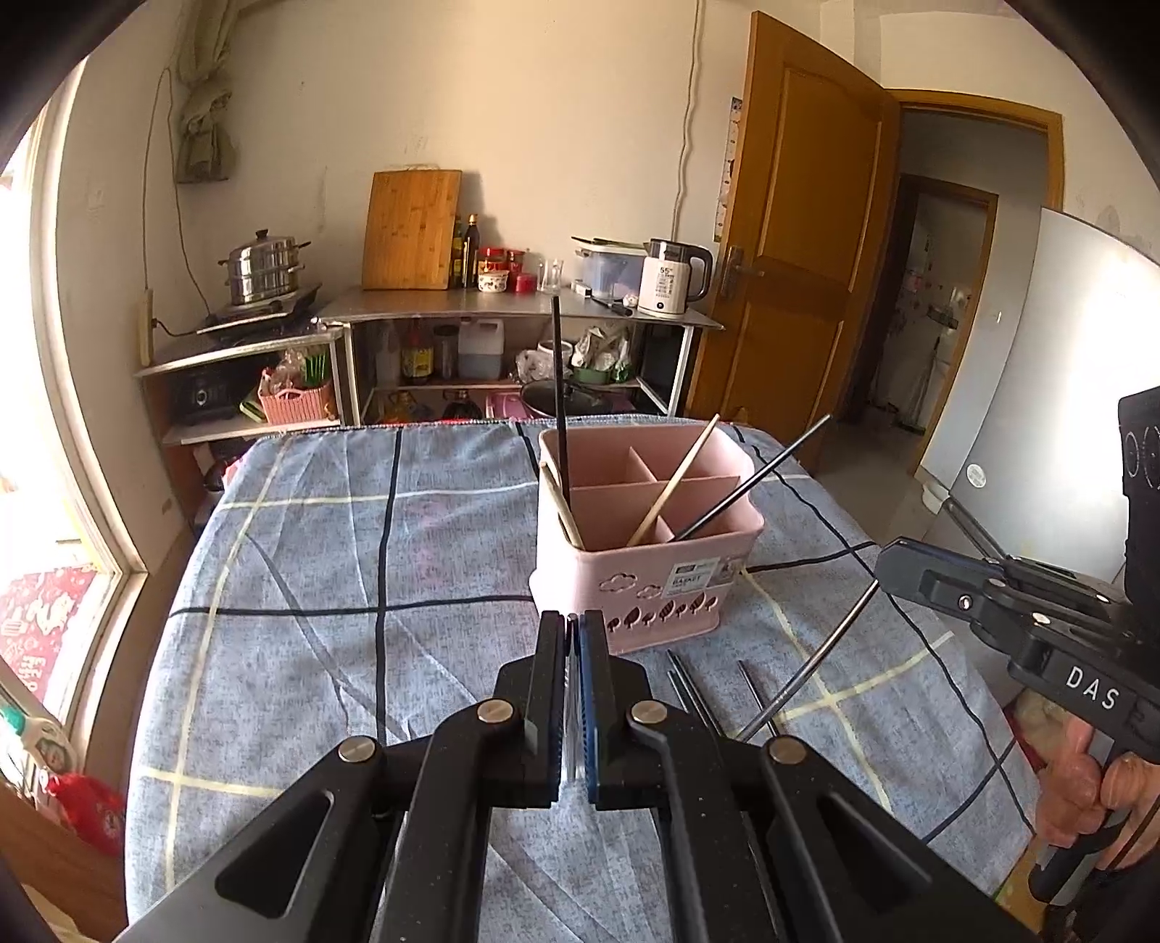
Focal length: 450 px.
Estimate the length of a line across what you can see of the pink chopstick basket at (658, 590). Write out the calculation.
Real span ~ 16.9 cm
Edge pixels: (643, 425), (648, 646)
Span in the image = sqrt((648 - 643)**2 + (646 - 425)**2) = 221 px
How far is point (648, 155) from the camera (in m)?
1.249
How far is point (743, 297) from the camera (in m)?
1.326
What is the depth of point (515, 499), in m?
0.456
